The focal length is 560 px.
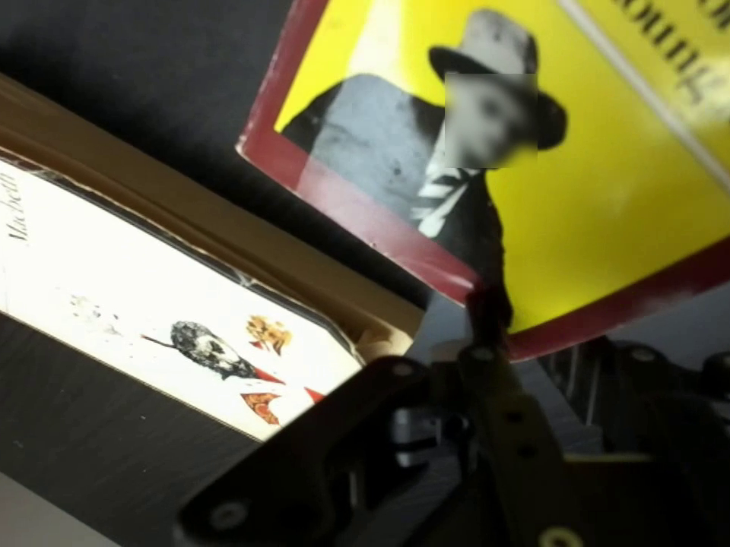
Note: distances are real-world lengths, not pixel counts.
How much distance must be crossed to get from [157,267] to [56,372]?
149 millimetres

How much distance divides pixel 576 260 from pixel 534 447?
58 millimetres

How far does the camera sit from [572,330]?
139mm

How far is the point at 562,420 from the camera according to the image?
13.4 centimetres

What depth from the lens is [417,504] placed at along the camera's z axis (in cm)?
27.6

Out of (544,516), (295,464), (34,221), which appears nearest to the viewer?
(544,516)

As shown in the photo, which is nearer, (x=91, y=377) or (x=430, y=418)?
(x=430, y=418)

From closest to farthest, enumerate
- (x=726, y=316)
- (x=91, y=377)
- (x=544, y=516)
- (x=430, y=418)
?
(x=544, y=516) < (x=430, y=418) < (x=726, y=316) < (x=91, y=377)

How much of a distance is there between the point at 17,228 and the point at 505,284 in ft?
0.560

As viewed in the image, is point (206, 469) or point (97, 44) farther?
point (206, 469)

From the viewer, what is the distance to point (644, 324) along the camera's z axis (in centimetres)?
17.5

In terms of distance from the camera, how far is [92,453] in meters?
0.345

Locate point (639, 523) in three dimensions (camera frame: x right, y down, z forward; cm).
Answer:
(4.0, 3.7, 7.9)

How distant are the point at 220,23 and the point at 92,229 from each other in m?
0.080

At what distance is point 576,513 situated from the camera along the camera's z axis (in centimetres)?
7.1

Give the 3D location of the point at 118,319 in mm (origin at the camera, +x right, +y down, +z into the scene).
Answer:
(-94, 18, 225)

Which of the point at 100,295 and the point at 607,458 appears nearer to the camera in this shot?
the point at 607,458

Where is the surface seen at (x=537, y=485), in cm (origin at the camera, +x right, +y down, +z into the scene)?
(2.5, 3.0, 7.8)

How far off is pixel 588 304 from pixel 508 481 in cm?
6.9

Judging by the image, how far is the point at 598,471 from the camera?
0.090 meters

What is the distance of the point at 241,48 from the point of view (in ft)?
0.529

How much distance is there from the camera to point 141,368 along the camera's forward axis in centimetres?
24.4

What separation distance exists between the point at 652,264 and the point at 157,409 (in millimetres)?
251
